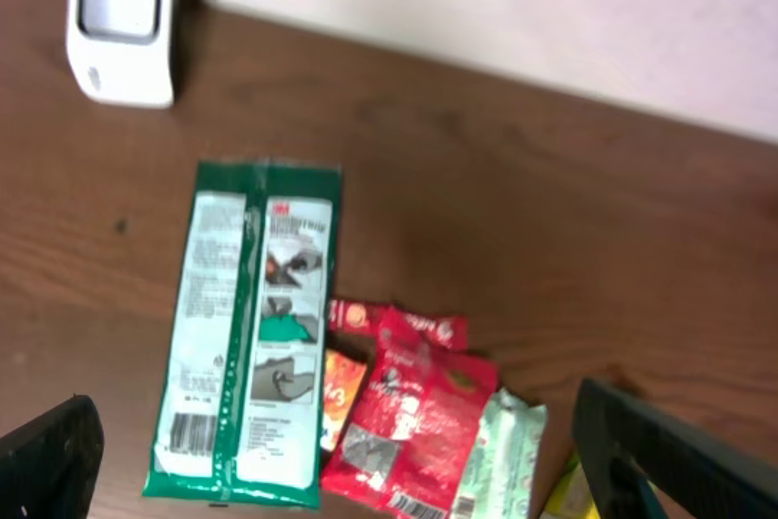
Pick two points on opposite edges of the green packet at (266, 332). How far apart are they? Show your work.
Actual size ≈ 12.9 cm
Endpoints: (174, 326), (323, 337)
Apparent size = sqrt((323 - 174)^2 + (337 - 326)^2) = 149 px
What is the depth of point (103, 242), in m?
0.42
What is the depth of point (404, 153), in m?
0.49
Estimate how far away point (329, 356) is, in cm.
39.4
